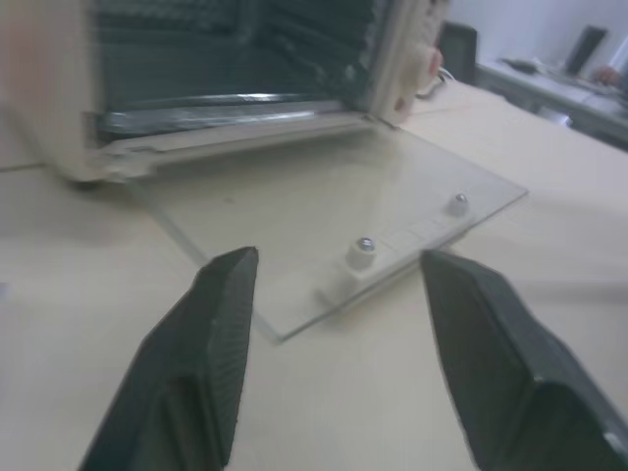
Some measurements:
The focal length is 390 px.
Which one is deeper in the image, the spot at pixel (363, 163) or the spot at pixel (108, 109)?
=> the spot at pixel (363, 163)
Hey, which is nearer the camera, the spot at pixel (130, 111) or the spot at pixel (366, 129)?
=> the spot at pixel (130, 111)
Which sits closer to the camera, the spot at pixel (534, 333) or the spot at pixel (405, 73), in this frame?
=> the spot at pixel (534, 333)
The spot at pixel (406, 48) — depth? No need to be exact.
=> roughly 33 centimeters
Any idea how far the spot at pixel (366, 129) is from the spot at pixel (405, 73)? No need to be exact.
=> roughly 6 centimeters
